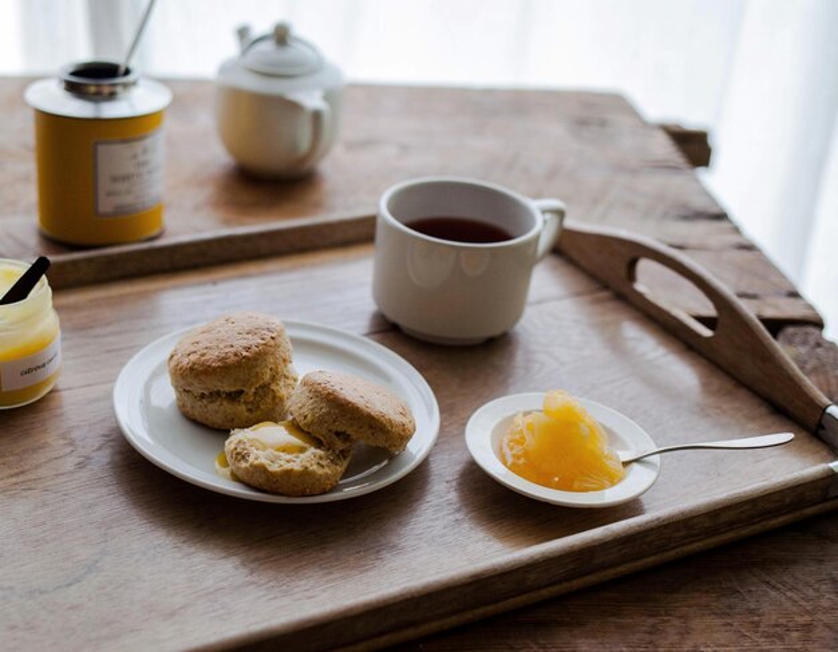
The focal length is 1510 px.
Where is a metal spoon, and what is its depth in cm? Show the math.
Pixel: (714, 445)
Endpoints: (619, 455), (793, 437)
Span in pixels = √((793 - 619)² + (455 - 437)²) = 175 px
Actual span ≈ 9.4 cm
Distance from the camera = focal length × actual span / span in pixels = 1510 × 9.4 / 175 = 81.1 cm
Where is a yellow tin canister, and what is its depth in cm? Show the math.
Pixel: (99, 154)
Endpoints: (95, 62), (103, 244)
Span in pixels = √((103 - 95)² + (244 - 62)²) = 182 px
Actual span ≈ 11.2 cm
Distance from the camera = focal length × actual span / span in pixels = 1510 × 11.2 / 182 = 92.9 cm
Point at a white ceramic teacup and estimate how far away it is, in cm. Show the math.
Pixel: (458, 267)
Endpoints: (372, 293), (564, 213)
Span in pixels = √((564 - 372)² + (293 - 213)²) = 208 px
Actual span ≈ 12.3 cm
Distance from the camera = focal length × actual span / span in pixels = 1510 × 12.3 / 208 = 89.3 cm
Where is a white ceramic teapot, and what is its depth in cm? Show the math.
Pixel: (277, 103)
Endpoints: (275, 27), (281, 177)
Span in pixels = √((281 - 275)² + (177 - 27)²) = 150 px
Actual span ≈ 10.5 cm
Distance from the camera = focal length × actual span / span in pixels = 1510 × 10.5 / 150 = 105.7 cm
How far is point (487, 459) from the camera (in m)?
0.788
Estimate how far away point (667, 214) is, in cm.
112.3
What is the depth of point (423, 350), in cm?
90.5
